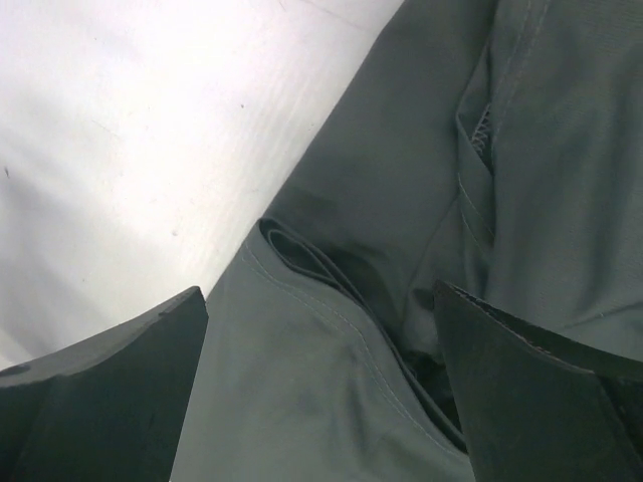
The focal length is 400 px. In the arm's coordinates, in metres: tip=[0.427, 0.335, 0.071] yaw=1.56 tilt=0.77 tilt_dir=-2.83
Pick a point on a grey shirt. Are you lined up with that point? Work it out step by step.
Grey shirt: pixel (402, 201)
Going straight down, the gripper lands at: (350, 263)
Offset right in the image ≈ 0.025 m
Offset up in the image ≈ 0.031 m
Image right, in the arm's axes = (cos(yaw), sin(yaw)) = (cos(1.56), sin(1.56)) = (0.011, 1.000)
Image up, in the arm's axes = (-sin(yaw), cos(yaw)) = (-1.000, 0.011)
Move = offset right · image right + offset up · image up = 0.025 · (0.011, 1.000) + 0.031 · (-1.000, 0.011) = (-0.031, 0.025) m
Goal = tip + move = (0.427, 0.335) + (-0.031, 0.025) = (0.396, 0.360) m
Distance to move = √((-0.031)² + 0.025²) = 0.040 m
Lined up (within 0.02 m)? 0.040 ≥ 0.02, so no
